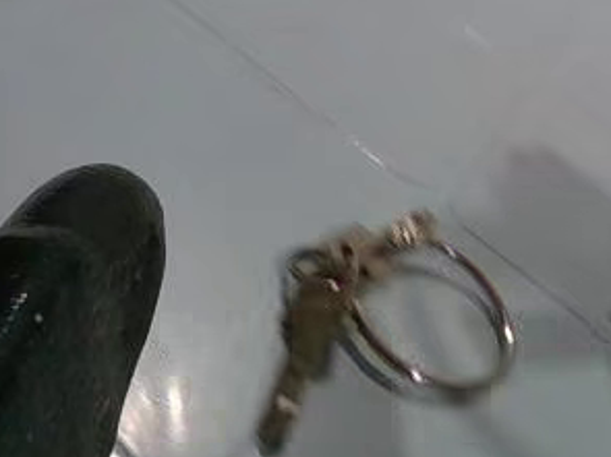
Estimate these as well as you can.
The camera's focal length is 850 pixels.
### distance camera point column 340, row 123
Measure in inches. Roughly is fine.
9

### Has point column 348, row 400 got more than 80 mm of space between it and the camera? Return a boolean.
True

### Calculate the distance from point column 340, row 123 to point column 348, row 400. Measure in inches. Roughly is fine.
4

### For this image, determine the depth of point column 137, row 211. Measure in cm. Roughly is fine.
9

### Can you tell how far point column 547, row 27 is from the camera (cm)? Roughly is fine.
34

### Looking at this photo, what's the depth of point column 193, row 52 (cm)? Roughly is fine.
23

